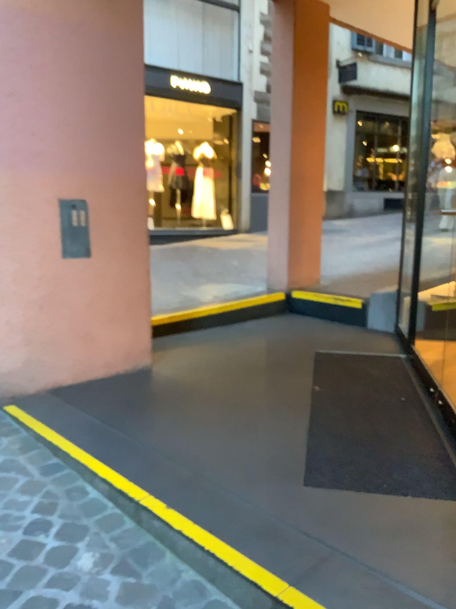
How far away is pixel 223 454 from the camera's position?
6.55ft

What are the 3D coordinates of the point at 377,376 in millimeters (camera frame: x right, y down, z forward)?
(874, 453, 2961)

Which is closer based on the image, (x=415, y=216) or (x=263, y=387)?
(x=263, y=387)

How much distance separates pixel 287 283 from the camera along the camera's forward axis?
4.99 m

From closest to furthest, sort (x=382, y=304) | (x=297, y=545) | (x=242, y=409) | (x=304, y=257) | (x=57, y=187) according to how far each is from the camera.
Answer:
(x=297, y=545) → (x=242, y=409) → (x=57, y=187) → (x=382, y=304) → (x=304, y=257)

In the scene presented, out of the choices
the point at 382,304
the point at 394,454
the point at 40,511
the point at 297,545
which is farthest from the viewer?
the point at 382,304

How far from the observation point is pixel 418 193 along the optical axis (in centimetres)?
330

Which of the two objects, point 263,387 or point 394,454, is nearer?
point 394,454

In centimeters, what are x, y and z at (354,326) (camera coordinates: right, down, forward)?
(105, 23, 420)

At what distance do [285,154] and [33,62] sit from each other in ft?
9.39

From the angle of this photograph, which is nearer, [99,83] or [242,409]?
[242,409]

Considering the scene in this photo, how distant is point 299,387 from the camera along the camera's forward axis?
276cm

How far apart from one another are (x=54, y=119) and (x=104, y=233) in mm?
628

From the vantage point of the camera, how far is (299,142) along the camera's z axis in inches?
190

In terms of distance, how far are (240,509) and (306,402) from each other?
1004 millimetres

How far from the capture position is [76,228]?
107 inches

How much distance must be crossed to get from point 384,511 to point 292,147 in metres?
3.83

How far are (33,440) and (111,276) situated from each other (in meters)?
1.02

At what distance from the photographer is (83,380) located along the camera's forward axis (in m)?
2.83

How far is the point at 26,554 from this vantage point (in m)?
1.56

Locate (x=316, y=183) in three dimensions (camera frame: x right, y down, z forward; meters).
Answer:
(0.86, -1.10, 4.92)

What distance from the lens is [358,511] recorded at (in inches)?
63.7

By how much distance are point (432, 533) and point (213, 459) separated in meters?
0.80
